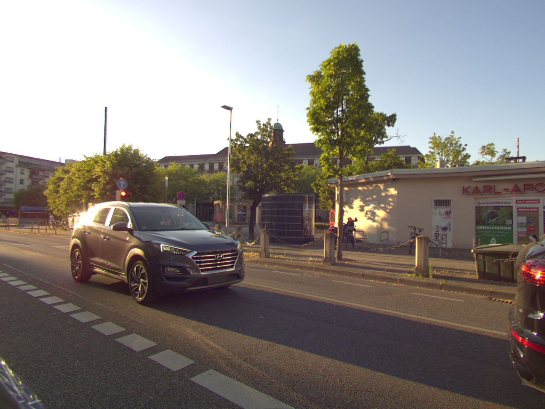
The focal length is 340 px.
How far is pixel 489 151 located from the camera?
3760 cm

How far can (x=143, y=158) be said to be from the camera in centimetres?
3018

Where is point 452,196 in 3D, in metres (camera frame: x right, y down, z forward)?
(9.17, -0.39, 17.22)

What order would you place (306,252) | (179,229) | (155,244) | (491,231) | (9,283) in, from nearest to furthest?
1. (155,244)
2. (179,229)
3. (9,283)
4. (306,252)
5. (491,231)

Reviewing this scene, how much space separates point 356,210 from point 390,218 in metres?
2.82

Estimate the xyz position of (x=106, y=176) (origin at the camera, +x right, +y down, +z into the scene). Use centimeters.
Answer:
(-1353, -219, 2793)

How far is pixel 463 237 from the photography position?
55.5ft

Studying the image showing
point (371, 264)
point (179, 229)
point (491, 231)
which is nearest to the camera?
point (179, 229)

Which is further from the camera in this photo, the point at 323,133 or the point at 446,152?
the point at 446,152

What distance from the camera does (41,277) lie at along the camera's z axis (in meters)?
7.77

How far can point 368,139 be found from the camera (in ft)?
38.2

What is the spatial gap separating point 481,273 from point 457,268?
789 mm

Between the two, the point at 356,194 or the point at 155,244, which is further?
the point at 356,194

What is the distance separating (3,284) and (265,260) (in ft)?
24.0

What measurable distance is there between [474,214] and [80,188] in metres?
30.8

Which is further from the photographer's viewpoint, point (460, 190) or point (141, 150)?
point (141, 150)

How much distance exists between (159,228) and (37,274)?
11.3 feet

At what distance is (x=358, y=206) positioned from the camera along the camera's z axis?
68.7ft

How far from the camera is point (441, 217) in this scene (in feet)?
57.1

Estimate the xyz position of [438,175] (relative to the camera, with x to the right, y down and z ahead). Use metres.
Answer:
(8.45, -1.43, 17.19)

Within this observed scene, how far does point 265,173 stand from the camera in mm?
21888

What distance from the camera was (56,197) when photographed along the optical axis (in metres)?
42.5

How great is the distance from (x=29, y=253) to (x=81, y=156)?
25.2 m
